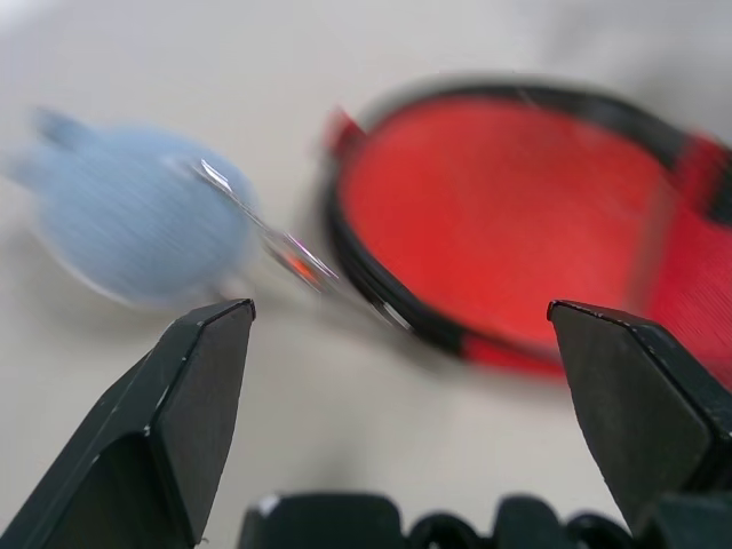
Prompt: Depth estimate for pixel (x=428, y=98), please.
A) 0.370 m
B) 0.259 m
Response: B)

Prompt: Range to pixel (x=219, y=183)?
A) 0.171 m
B) 0.303 m
Response: A)

Prompt: how far away is pixel (x=176, y=373) from pixel (x=219, y=183)
A) 0.233 m
B) 0.119 m
C) 0.031 m
D) 0.061 m
Response: B)

Prompt: How much further from the camera does pixel (x=79, y=156) appear to be than pixel (x=166, y=518)?
A) 0.197 m
B) 0.049 m
C) 0.099 m
D) 0.025 m
Response: C)

Prompt: Is pixel (x=197, y=211) set back farther from the camera than pixel (x=176, y=373)?
A) No
B) Yes
Response: B)

Prompt: What's the depth of pixel (x=160, y=263) in this frame?
A) 0.078 m
B) 0.169 m
Response: B)

